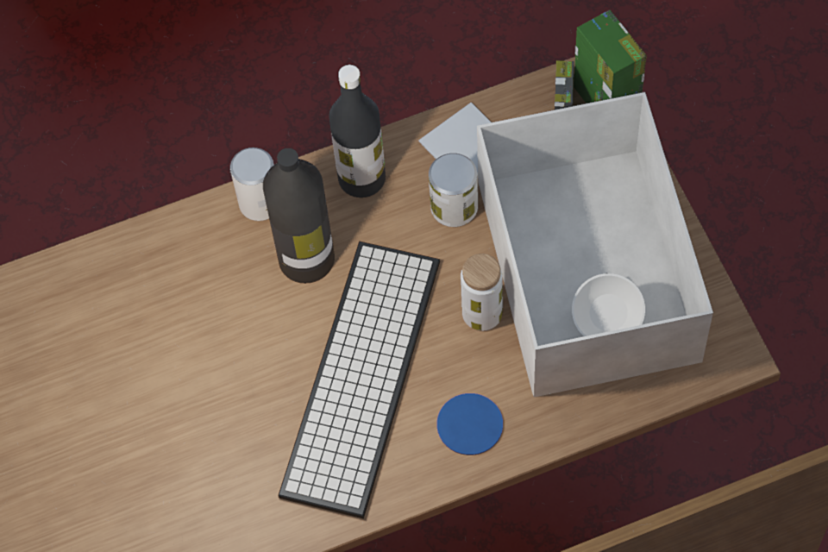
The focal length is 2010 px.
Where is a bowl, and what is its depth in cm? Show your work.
Location: (607, 304)
Edges: (572, 309), (642, 295)
Apparent size = √((642 − 572)² + (309 − 295)²) = 71 px
Actual size ≈ 10.6 cm
Depth = focal length × actual size / apparent size = 2010 × 10.6 / 71 = 300.1 cm
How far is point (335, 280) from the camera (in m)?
3.11
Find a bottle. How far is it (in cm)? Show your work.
Location: (298, 218)
Edges: (269, 221), (327, 209)
Apparent size = √((327 − 269)² + (221 − 209)²) = 59 px
Actual size ≈ 8.7 cm
Depth = focal length × actual size / apparent size = 2010 × 8.7 / 59 = 296.4 cm
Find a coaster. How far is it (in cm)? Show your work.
Location: (469, 423)
Edges: (436, 424), (502, 424)
Apparent size = 502 − 436 = 66 px
Actual size ≈ 9.7 cm
Depth = focal length × actual size / apparent size = 2010 × 9.7 / 66 = 295.4 cm
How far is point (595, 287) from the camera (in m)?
3.02
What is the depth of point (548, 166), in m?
3.17
